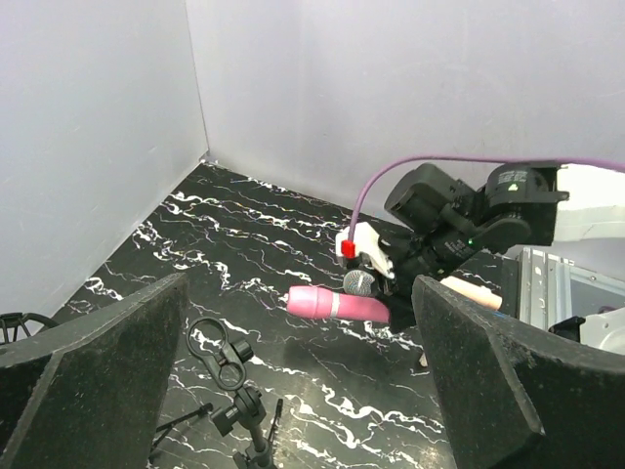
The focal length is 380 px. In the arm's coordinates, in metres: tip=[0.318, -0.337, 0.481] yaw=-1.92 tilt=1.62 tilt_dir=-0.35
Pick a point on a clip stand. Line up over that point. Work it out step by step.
Clip stand: at (246, 410)
Where the gripper would land: below the image
Offset right in the image ~ -0.032 m
Offset up in the image ~ 0.002 m
Image right, in the arm's axes = (cos(yaw), sin(yaw)) = (cos(-1.92), sin(-1.92)) = (-0.342, -0.940)
Image up, in the arm's axes = (-sin(yaw), cos(yaw)) = (0.940, -0.342)
Move = offset right * image right + offset up * image up = -0.032 * (-0.342, -0.940) + 0.002 * (0.940, -0.342) = (0.013, 0.029) m
Goal = tip + move = (0.318, -0.337) + (0.013, 0.029) = (0.331, -0.308) m
Length of the move = sqrt(0.013**2 + 0.029**2) = 0.032 m
Lined up already (within 0.02 m)? 0.032 >= 0.02, so no
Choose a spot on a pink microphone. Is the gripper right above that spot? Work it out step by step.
Pink microphone: at (309, 302)
Where the gripper would land: below the image
Offset right in the image ~ 0.023 m
Offset up in the image ~ 0.203 m
Image right, in the arm's axes = (cos(yaw), sin(yaw)) = (cos(-1.92), sin(-1.92)) = (-0.342, -0.940)
Image up, in the arm's axes = (-sin(yaw), cos(yaw)) = (0.940, -0.342)
Move = offset right * image right + offset up * image up = 0.023 * (-0.342, -0.940) + 0.203 * (0.940, -0.342) = (0.183, -0.091) m
Goal = tip + move = (0.318, -0.337) + (0.183, -0.091) = (0.501, -0.428) m
Length of the move = sqrt(0.183**2 + (-0.091)**2) = 0.204 m
Lined up (within 0.02 m)? 0.204 >= 0.02, so no
